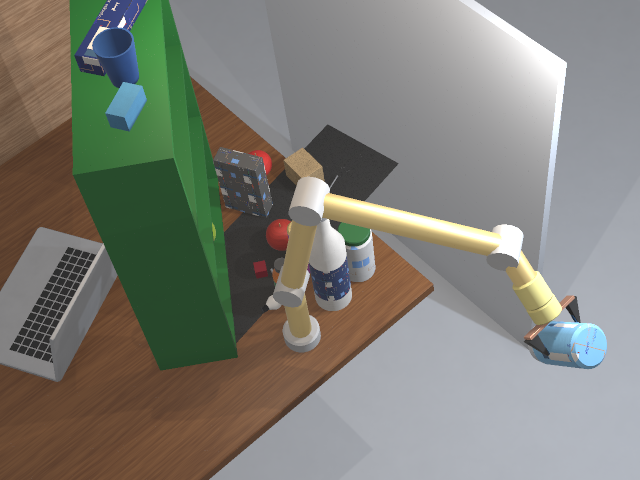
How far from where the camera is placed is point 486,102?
2430 mm

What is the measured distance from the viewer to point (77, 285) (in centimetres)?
244.5

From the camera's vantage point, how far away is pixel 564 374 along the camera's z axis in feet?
9.81

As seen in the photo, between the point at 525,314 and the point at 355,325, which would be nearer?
the point at 355,325

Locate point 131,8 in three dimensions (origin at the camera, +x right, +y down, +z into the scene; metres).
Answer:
(-0.315, -0.387, 1.943)

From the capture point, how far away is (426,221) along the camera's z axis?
1978mm

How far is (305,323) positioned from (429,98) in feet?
2.15

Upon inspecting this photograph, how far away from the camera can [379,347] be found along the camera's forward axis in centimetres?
308.6

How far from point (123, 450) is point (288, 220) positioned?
0.58 m

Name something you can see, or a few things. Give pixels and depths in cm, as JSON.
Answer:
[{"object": "cup", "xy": [117, 55], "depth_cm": 181.3}, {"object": "jar", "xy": [358, 251], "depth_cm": 229.8}]

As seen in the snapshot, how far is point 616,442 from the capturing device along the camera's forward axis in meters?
2.87

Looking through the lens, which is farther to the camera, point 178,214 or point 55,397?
point 55,397

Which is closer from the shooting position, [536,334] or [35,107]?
[536,334]

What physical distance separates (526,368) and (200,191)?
1140 mm

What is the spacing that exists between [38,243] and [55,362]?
37.2cm

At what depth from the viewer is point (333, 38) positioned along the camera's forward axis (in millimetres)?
2808

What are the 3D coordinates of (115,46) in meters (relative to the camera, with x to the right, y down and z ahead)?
(-0.330, -0.312, 1.873)

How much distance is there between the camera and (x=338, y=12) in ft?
8.87
